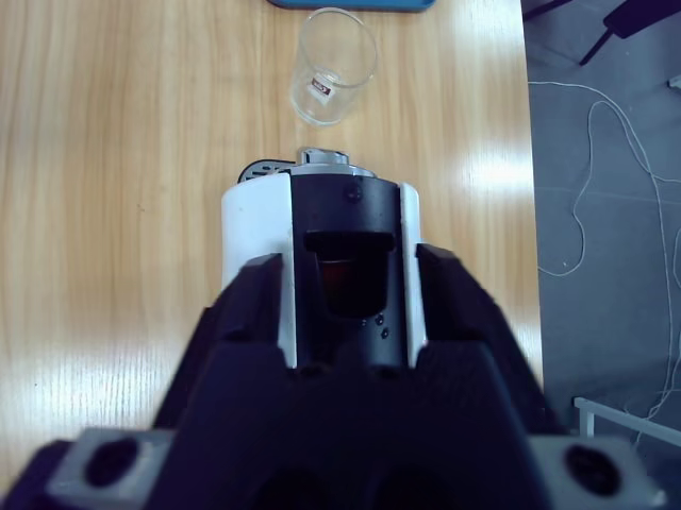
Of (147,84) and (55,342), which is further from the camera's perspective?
(147,84)

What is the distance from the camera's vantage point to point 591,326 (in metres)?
1.560

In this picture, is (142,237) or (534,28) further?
(534,28)

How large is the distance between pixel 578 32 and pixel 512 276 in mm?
1988

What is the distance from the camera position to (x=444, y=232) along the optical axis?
0.406 m

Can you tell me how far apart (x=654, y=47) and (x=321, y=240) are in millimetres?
2968

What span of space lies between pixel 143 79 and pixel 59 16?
0.092 metres

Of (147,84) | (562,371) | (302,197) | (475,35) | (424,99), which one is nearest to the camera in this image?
(302,197)

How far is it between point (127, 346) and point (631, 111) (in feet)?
8.253

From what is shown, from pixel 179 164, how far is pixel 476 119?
0.373 meters

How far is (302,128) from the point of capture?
1.136ft

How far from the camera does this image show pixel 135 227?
290 mm

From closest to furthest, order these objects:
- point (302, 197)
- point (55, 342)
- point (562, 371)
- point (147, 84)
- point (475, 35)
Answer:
1. point (302, 197)
2. point (55, 342)
3. point (147, 84)
4. point (475, 35)
5. point (562, 371)

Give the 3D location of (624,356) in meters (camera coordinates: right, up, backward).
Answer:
(1.449, -0.456, -1.642)

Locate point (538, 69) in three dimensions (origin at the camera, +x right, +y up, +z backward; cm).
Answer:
(91.0, 96.6, -150.0)

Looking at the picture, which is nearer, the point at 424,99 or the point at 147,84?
the point at 147,84

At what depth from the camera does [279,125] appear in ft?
1.109

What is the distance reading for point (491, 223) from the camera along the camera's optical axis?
0.432m

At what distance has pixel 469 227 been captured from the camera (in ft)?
1.377

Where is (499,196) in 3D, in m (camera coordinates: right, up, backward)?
(0.208, 0.103, -0.438)

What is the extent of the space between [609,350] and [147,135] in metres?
2.075

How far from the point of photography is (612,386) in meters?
1.600

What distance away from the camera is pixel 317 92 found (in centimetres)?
29.2
